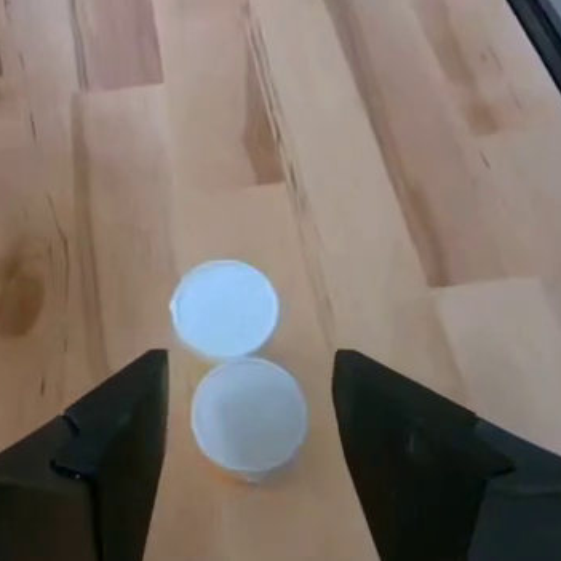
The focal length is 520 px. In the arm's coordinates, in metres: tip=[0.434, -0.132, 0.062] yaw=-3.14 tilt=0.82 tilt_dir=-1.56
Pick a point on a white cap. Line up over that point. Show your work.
White cap: at (226, 304)
Where the gripper would land: (255, 396)
Gap right in the image ≈ -0.007 m
Gap up in the image ≈ 0.021 m
Image right, in the arm's axes = (cos(yaw), sin(yaw)) = (cos(-3.14), sin(-3.14)) = (-1.000, -0.002)
Image up, in the arm's axes = (-sin(yaw), cos(yaw)) = (0.002, -1.000)
Move = gap right * image right + gap up * image up = -0.007 * (-1.000, -0.002) + 0.021 * (0.002, -1.000) = (0.007, -0.021) m
New position = tip + move = (0.434, -0.132) + (0.007, -0.021) = (0.441, -0.153) m
Distance to move = sqrt(0.007^2 + (-0.021)^2) = 0.022 m
Lined up already (within 0.02 m)? 0.022 >= 0.02, so no
